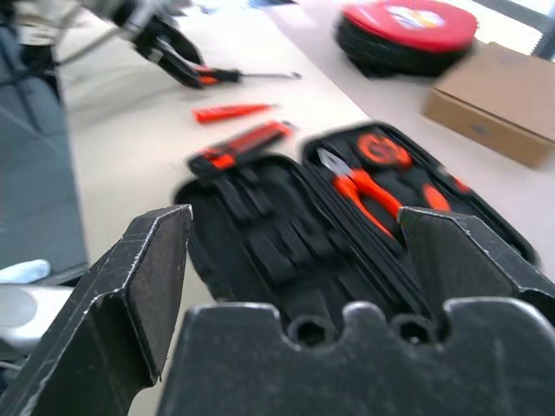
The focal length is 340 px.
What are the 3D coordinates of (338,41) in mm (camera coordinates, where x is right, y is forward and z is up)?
(109, 583, 280)

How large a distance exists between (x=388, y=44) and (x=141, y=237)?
0.569 m

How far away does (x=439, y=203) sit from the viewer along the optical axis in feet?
1.130

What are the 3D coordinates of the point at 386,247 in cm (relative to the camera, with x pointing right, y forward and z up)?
(10.2, 31.3, -3.8)

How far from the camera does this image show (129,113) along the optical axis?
1.505 feet

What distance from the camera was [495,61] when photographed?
54.4 centimetres

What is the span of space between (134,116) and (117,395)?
1.476 feet

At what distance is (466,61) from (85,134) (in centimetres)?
56.4

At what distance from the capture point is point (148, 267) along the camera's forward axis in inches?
2.64

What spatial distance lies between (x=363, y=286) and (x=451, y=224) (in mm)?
233

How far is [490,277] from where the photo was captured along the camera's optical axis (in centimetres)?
6.4

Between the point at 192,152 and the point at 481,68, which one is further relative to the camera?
the point at 481,68

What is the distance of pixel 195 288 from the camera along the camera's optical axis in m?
0.305

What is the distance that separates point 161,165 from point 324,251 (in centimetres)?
21.7

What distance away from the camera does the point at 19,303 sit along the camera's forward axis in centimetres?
40.1

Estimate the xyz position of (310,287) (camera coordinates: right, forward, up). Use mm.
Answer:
(30, 292, -69)

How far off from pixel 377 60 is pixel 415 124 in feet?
0.454

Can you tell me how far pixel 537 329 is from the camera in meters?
0.048

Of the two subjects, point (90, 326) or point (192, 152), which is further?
point (192, 152)

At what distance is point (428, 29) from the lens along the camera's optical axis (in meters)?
0.548

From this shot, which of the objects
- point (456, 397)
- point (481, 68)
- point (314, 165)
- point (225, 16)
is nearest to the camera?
point (456, 397)

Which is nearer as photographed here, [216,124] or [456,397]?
[456,397]

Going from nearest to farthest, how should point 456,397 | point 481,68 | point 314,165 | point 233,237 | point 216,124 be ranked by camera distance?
point 456,397, point 233,237, point 314,165, point 216,124, point 481,68
